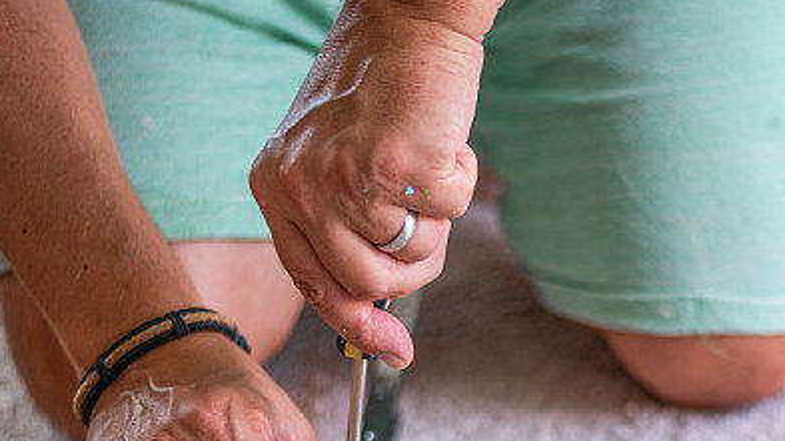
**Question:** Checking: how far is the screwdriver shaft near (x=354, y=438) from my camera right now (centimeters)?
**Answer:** Approximately 81.1cm.

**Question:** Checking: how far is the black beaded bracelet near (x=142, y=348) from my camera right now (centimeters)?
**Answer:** Approximately 83.6cm.

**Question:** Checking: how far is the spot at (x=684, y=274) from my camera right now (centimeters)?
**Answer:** Approximately 99.0cm.

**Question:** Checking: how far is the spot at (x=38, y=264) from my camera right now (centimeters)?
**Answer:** Approximately 87.0cm.

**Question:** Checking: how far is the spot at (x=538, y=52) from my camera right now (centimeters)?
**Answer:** Approximately 98.2cm.

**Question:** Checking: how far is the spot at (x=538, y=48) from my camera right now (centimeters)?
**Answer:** Approximately 98.0cm.

